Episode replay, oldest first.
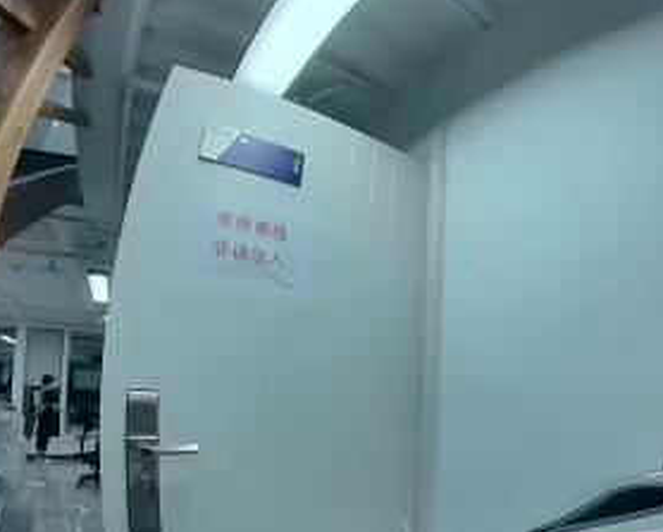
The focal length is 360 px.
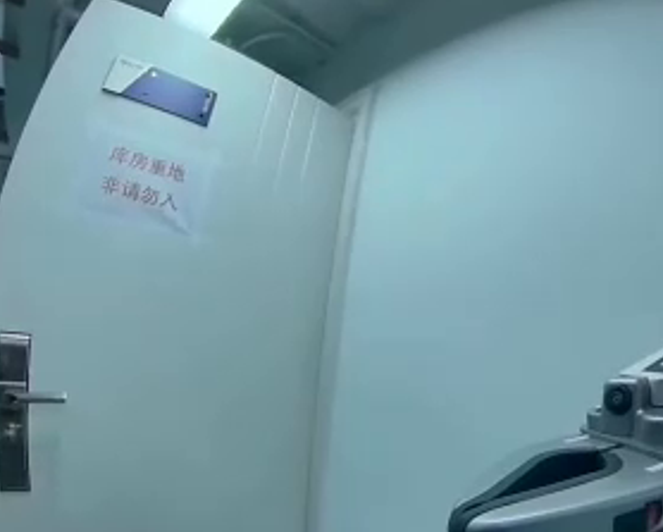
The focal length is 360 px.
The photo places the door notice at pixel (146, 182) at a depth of 0.926 m.
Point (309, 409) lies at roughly 1.061 m from the camera.
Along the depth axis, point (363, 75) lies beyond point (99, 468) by 0.687 m.
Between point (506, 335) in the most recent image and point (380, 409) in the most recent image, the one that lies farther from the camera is point (380, 409) in the most recent image.
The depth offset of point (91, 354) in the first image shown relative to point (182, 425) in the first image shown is 3.535 m.
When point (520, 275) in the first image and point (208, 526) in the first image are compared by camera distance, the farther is point (520, 275) in the first image.
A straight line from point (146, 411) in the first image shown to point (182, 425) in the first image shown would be 0.089 m long.
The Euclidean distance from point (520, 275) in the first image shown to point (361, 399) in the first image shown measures 0.575 m.
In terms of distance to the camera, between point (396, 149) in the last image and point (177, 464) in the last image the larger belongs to point (396, 149) in the last image.
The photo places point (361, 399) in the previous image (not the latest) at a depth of 0.993 m.
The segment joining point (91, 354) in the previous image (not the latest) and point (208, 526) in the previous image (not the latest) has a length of 4.555 m.
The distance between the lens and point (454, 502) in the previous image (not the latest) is 0.853 m.
